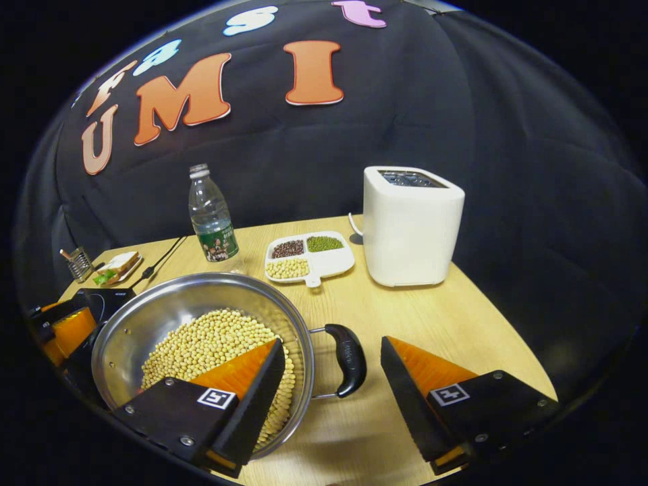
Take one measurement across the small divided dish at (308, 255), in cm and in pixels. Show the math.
True span: about 15.4 cm
Edge pixels: (264, 267), (352, 253)
Apparent span = sqrt((352 - 264)^2 + (267 - 253)^2) = 89 px
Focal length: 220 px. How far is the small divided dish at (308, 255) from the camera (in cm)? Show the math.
Distance from the camera = focal length * true span / apparent span = 220 * 15.4 / 89 = 38.1 cm
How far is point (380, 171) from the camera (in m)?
0.350
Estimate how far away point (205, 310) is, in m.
0.246
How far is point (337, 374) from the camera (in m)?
0.184
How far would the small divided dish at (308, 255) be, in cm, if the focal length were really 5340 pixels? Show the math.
Distance from the camera = focal length * true span / apparent span = 5340 * 15.4 / 89 = 924.0 cm
